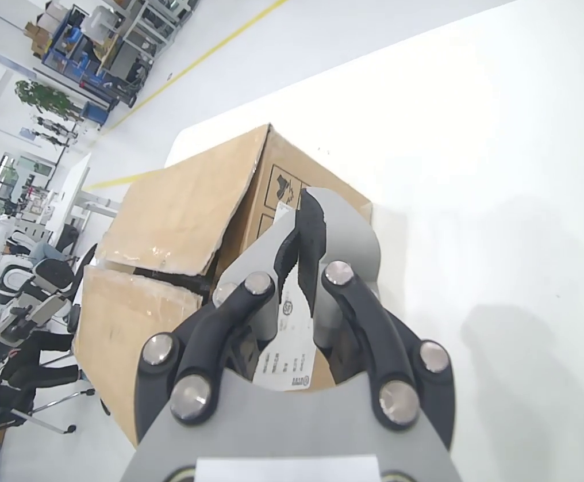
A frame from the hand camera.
The z-distance from the camera to the spot at pixel (169, 102) is 312.4 cm.
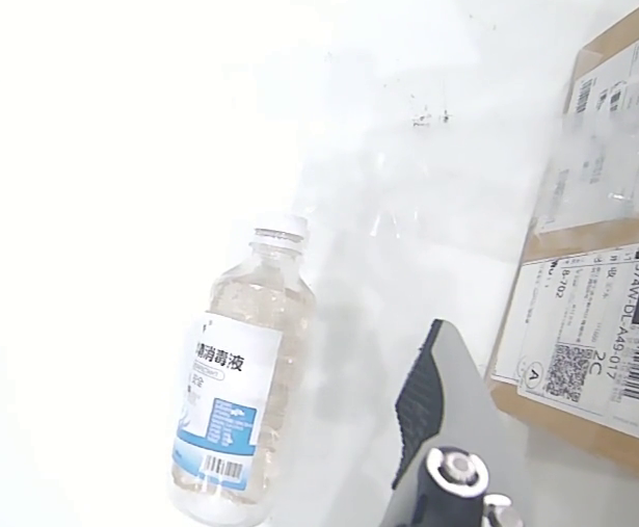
The z-distance from the camera to the spot at pixel (103, 246) is 31.9 cm.
